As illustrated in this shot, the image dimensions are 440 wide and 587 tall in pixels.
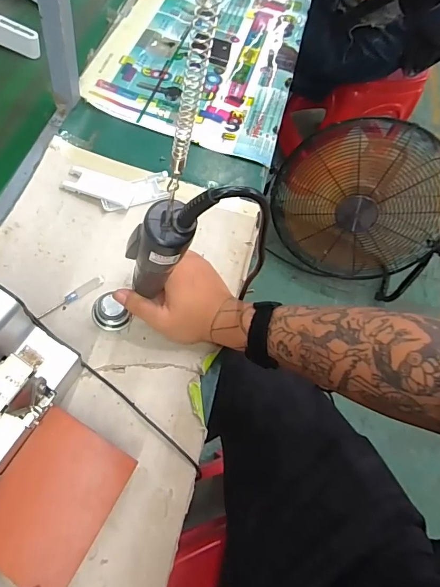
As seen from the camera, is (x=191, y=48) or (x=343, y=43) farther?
(x=343, y=43)

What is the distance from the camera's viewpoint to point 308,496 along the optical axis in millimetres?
506

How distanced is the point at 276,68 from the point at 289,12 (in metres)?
0.194

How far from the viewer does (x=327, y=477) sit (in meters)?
0.514

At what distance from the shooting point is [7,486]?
342 mm

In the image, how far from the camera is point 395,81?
1.293 metres

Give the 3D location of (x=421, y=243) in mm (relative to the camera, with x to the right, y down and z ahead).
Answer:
(619, -171, 1329)

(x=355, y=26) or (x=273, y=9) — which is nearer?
(x=273, y=9)

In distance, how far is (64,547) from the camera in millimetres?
344

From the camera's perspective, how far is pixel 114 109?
589mm

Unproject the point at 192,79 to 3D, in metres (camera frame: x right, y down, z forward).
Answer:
(-0.052, -0.382, 0.652)

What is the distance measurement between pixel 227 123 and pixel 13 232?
38.4cm

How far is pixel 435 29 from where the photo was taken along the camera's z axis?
1.105m

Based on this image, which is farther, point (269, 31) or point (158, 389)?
point (269, 31)

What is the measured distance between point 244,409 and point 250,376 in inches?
1.93

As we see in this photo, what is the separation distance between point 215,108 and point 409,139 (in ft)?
2.467

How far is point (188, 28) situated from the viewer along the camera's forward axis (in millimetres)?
713

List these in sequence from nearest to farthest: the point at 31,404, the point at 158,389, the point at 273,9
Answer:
the point at 31,404
the point at 158,389
the point at 273,9

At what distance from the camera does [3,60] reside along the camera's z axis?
59.4 centimetres

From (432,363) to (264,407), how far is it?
0.308 metres

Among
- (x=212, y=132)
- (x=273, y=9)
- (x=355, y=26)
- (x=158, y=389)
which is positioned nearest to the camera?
(x=158, y=389)

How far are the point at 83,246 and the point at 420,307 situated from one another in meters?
1.476

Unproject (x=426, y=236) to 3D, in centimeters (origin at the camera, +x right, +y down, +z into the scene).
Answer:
(62.5, -19.0, 131.1)
